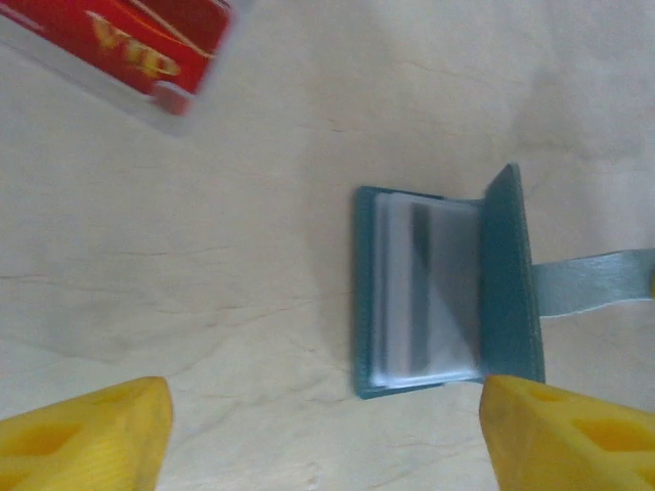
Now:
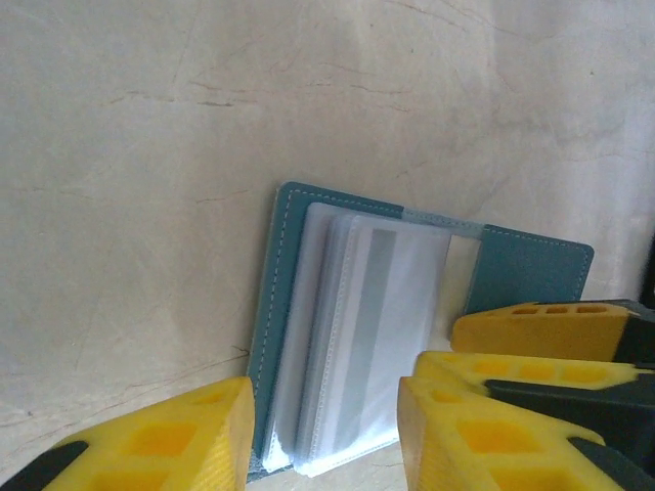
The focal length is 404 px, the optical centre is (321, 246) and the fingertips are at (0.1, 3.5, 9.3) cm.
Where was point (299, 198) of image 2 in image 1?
[368, 195]
